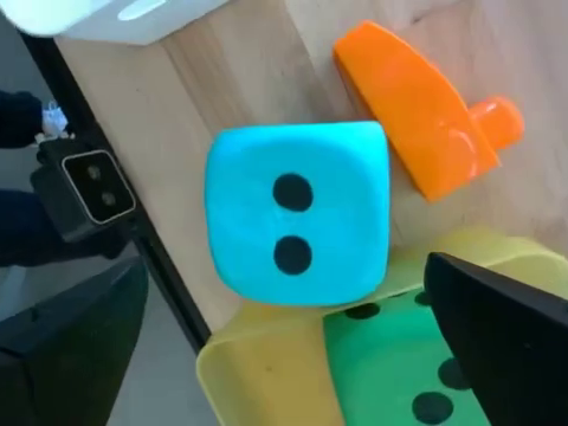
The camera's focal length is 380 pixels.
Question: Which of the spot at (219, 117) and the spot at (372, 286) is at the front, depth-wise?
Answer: The spot at (372, 286)

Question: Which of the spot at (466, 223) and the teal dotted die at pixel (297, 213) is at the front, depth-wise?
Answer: The teal dotted die at pixel (297, 213)

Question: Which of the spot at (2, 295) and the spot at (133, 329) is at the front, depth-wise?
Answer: The spot at (133, 329)

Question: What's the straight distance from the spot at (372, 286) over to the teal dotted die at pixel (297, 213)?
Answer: Approximately 4.7 centimetres

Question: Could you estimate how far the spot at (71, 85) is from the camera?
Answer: Approximately 24.6 centimetres

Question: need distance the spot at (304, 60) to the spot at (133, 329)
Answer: Approximately 18.2 centimetres

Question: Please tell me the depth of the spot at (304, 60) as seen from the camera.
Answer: Approximately 22.4 centimetres

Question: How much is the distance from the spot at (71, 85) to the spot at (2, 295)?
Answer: Approximately 137.4 centimetres

